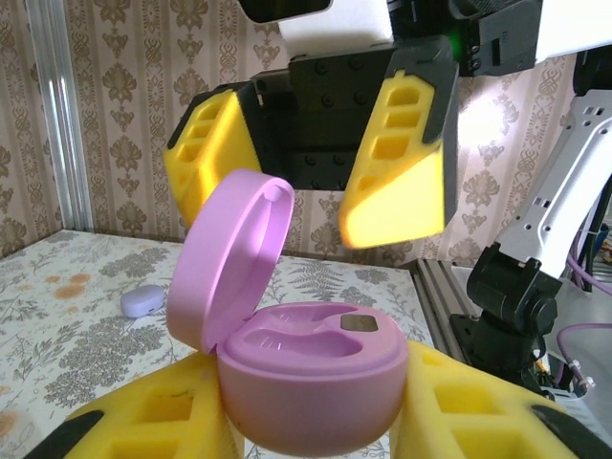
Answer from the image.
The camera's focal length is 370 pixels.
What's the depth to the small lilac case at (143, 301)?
504 mm

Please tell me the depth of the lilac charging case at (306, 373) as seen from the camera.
61 mm

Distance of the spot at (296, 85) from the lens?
173 mm

